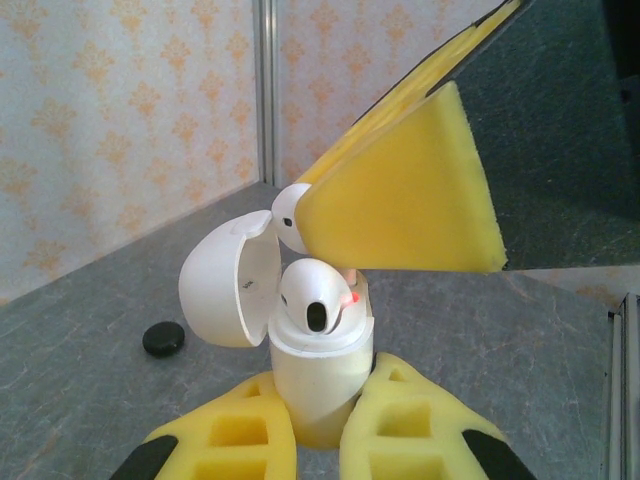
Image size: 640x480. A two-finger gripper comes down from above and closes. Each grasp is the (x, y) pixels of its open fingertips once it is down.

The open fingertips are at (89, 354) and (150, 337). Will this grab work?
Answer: No

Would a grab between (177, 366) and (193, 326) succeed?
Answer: No

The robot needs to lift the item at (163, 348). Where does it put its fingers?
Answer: [[135, 351], [193, 334]]

